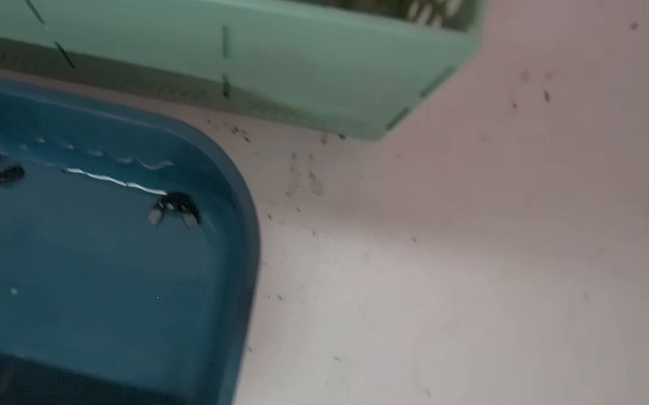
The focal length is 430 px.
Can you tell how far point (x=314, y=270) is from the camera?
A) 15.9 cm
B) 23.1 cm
B)
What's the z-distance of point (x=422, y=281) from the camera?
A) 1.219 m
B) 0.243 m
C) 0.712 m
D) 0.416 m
B)
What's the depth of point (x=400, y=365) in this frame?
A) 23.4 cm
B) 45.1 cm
A)
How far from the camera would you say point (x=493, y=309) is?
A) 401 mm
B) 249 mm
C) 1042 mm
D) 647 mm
B)
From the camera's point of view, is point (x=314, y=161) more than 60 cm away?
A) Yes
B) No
B)
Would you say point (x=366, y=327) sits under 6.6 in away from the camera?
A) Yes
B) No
B)
